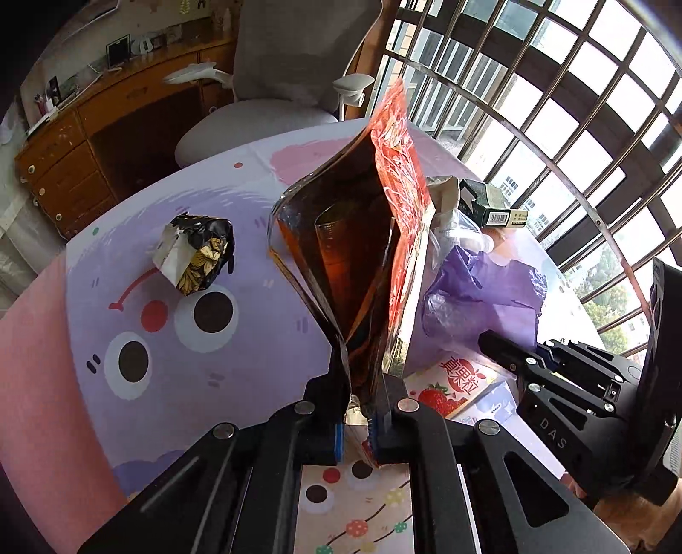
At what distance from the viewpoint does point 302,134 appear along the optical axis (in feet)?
1.088

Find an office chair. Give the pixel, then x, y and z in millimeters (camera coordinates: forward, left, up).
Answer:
[272, 106], at (692, 262, 621)

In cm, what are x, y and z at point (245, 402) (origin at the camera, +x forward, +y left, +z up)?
(17.4, 7.9, -8.4)

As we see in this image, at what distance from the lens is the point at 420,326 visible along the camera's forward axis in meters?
0.225

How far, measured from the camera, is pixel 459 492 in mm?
42

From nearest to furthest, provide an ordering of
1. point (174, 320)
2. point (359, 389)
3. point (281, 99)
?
1. point (359, 389)
2. point (174, 320)
3. point (281, 99)

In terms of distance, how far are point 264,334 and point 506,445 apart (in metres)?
0.184

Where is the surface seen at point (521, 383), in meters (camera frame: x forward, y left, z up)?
(0.136, -0.110, -0.059)

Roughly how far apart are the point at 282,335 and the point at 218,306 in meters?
0.062

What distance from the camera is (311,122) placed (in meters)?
0.675

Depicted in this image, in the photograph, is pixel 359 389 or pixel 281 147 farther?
pixel 281 147

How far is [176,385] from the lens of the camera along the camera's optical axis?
0.166m

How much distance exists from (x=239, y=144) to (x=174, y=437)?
695 millimetres

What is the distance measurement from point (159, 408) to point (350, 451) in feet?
0.514

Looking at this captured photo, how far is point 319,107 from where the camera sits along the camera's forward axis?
73.5cm

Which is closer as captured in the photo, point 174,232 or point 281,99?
point 174,232

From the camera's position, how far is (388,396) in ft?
0.272

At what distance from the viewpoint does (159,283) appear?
0.199m
